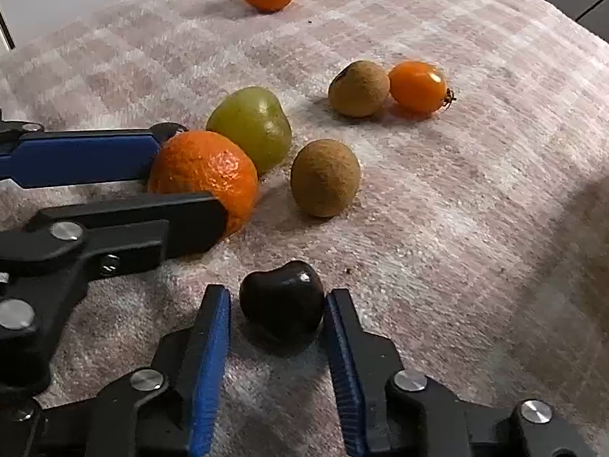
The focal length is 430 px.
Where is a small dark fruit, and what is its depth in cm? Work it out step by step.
Position in the image: (282, 304)
Edge pixels: (246, 317), (325, 295)
Size in pixels = sqrt((325 - 246)^2 + (317 - 295)^2) = 82 px
True size ≈ 2.4 cm
Depth = focal length * true size / size in pixels = 430 * 2.4 / 82 = 12.6 cm
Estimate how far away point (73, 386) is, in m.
0.115
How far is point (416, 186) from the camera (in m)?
0.163
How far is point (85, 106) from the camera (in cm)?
20.5
